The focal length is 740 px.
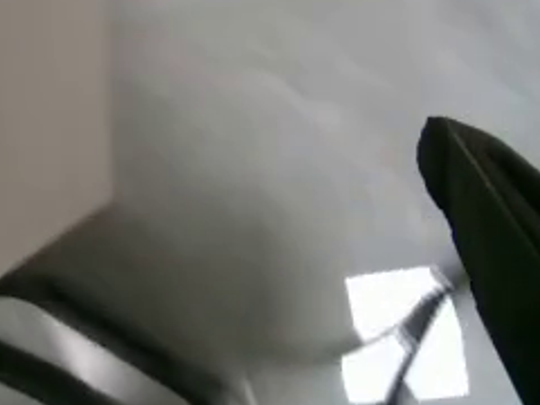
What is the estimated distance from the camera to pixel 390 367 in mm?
767

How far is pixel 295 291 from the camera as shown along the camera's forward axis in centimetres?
75.5

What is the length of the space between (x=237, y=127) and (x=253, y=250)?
0.12 m

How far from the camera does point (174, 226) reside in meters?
0.74

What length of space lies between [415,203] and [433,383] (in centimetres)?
17.1

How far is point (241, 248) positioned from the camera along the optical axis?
74.9 centimetres

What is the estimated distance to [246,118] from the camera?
2.397 feet

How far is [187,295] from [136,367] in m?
0.23

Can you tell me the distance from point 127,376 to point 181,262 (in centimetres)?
23.9

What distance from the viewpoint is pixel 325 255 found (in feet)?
2.46

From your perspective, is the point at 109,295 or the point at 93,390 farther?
the point at 109,295

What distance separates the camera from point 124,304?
0.76 metres

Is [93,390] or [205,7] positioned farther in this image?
[205,7]

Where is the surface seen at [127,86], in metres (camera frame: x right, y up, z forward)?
(-0.142, 0.116, 0.725)

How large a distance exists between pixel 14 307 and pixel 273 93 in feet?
1.10

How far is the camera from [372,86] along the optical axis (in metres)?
0.73

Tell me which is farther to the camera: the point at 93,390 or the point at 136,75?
the point at 136,75

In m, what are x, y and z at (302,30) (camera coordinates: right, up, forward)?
(0.029, 0.165, 0.724)

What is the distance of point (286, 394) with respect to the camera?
0.77m

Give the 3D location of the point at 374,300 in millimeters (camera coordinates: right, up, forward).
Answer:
(95, -93, 758)
